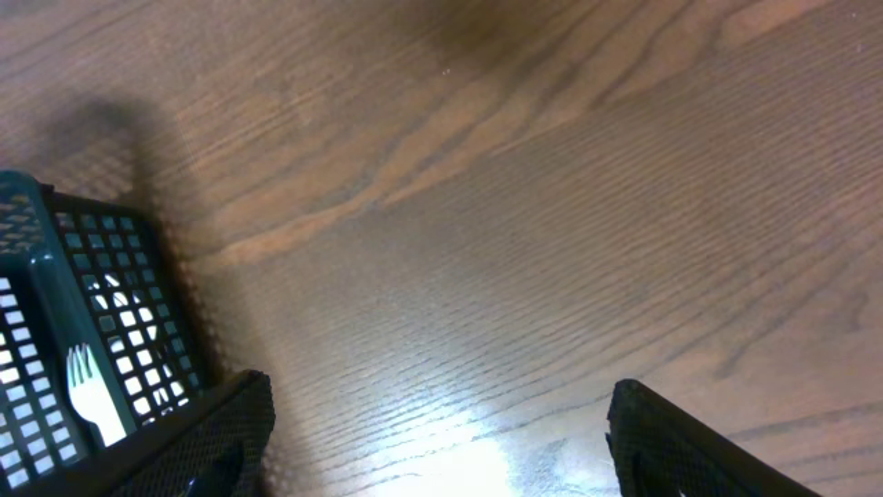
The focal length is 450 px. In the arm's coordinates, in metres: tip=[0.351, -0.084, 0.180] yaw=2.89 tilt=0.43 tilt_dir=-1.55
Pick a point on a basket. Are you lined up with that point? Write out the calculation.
Basket: pixel (87, 282)
Going straight down, the gripper lands at: (475, 298)
Offset right in the picture ≈ -0.206 m
Offset up in the picture ≈ 0.011 m
Picture right, in the arm's axes = (cos(yaw), sin(yaw)) = (cos(2.89), sin(2.89)) = (-0.969, 0.249)
Picture up, in the arm's axes = (-sin(yaw), cos(yaw)) = (-0.249, -0.969)
Move = offset right × picture right + offset up × picture up = -0.206 × (-0.969, 0.249) + 0.011 × (-0.249, -0.969) = (0.197, -0.062) m
Goal = tip + move = (0.351, -0.084) + (0.197, -0.062) = (0.548, -0.146) m
Length of the move = √(0.197² + (-0.062)²) = 0.207 m
Lined up (within 0.02 m)? 0.207 ≥ 0.02, so no
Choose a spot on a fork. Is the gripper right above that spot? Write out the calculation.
Fork: pixel (87, 388)
Going straight down, the gripper lands at: (475, 298)
Offset right in the picture ≈ -0.263 m
Offset up in the picture ≈ -0.068 m
Picture right, in the arm's axes = (cos(yaw), sin(yaw)) = (cos(2.89), sin(2.89)) = (-0.969, 0.249)
Picture up, in the arm's axes = (-sin(yaw), cos(yaw)) = (-0.249, -0.969)
Move = offset right × picture right + offset up × picture up = -0.263 × (-0.969, 0.249) + (-0.068) × (-0.249, -0.969) = (0.272, 0.000) m
Goal = tip + move = (0.351, -0.084) + (0.272, 0.000) = (0.623, -0.084) m
Length of the move = √(0.272² + 0.000²) = 0.272 m
Lined up (within 0.02 m)? 0.272 ≥ 0.02, so no
